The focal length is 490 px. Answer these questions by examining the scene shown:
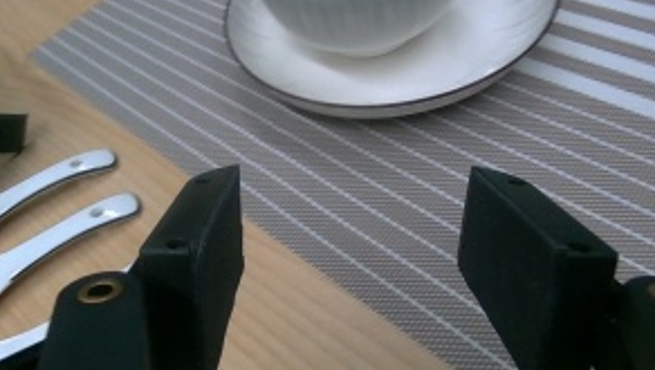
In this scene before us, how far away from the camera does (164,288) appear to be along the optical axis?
70 millimetres

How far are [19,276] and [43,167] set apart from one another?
0.079m

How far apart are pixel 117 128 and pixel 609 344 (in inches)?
11.05

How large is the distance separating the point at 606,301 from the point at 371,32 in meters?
0.179

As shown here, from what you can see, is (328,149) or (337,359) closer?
(337,359)

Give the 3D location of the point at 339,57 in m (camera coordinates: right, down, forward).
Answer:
(0.007, -0.074, 0.282)

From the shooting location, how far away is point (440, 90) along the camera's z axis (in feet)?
0.830

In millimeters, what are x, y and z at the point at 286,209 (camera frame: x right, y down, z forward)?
(-20, 12, 237)

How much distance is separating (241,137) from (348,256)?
0.317 ft

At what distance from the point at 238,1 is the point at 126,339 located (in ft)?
0.895

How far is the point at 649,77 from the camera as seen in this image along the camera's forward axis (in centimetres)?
24.6

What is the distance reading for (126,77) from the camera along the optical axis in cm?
31.7

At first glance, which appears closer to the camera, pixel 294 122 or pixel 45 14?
pixel 294 122

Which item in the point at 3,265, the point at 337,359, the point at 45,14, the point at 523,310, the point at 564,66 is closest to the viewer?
the point at 523,310

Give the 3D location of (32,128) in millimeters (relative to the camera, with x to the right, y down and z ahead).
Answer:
(-191, -36, 304)

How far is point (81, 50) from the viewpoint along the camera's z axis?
344 millimetres

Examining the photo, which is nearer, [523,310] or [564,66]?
[523,310]

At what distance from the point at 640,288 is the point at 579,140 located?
0.596ft

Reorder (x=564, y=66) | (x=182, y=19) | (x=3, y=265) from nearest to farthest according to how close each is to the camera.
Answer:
(x=3, y=265), (x=564, y=66), (x=182, y=19)

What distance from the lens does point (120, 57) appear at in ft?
1.089

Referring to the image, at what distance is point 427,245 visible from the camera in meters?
0.214

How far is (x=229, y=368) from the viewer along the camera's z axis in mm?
196

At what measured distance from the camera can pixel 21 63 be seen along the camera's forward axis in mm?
349
